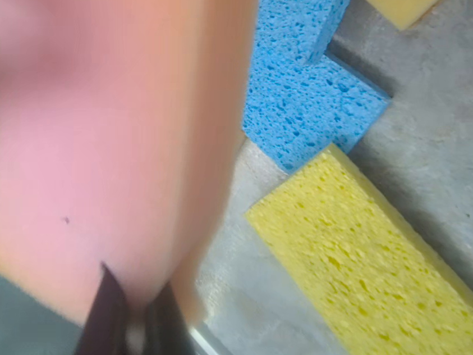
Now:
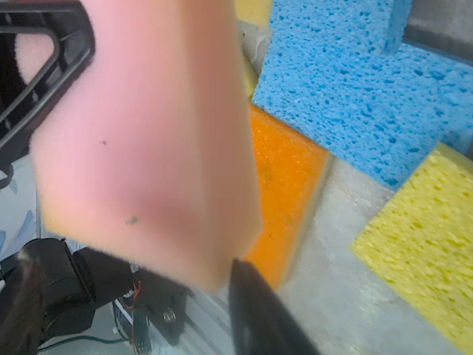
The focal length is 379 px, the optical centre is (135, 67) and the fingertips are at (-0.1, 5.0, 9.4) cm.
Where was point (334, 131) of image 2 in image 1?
[251, 117]
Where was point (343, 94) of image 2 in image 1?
[266, 86]
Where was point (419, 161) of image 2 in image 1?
[313, 154]
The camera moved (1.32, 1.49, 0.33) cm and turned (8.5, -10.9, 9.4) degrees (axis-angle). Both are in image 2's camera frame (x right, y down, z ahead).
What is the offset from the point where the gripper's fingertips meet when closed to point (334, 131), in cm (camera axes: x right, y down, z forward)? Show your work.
In image 1: (251, 117)
Lens distortion: small
Corrected for the turn = (251, 117) rotated by (-8.5, 10.9, -9.4) degrees = (353, 154)
Parallax in y = 154 - 131 = 23 px
Pixels from centre = 154 - 67 = 87 px
Depth = (focal length * move down - pixels from centre * move ahead) / parallax = (379 * 1.49 - 87 * 0.33) / 23 = (564.71 - 28.71) / 23 = 536 / 23 = 23.3 cm
Right of the camera: about 12.4 cm
Down from the camera: about 3.7 cm
Offset = (right, down, depth) - fingertips = (12.4, 3.7, 23.3) - (-0.1, 5.0, 9.4) = (12.5, -1.3, 13.9) cm
Is that point where the fingertips would close? no
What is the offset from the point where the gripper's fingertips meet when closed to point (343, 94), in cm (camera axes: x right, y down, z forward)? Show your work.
In image 1: (266, 86)
Lens distortion: small
Corrected for the turn = (266, 86) rotated by (-8.5, 10.9, -9.4) degrees = (363, 117)
Parallax in y = 117 - 94 = 23 px
Pixels from centre = 117 - 67 = 50 px
Depth = (focal length * move down - pixels from centre * move ahead) / parallax = (379 * 1.49 - 50 * 0.33) / 23 = (564.71 - 16.5) / 23 = 548.21 / 23 = 23.8 cm
Right of the camera: about 13.2 cm
Down from the camera: about 1.6 cm
Offset = (right, down, depth) - fingertips = (13.2, 1.6, 23.8) - (-0.1, 5.0, 9.4) = (13.3, -3.4, 14.4) cm
Is that point where the fingertips would close? no
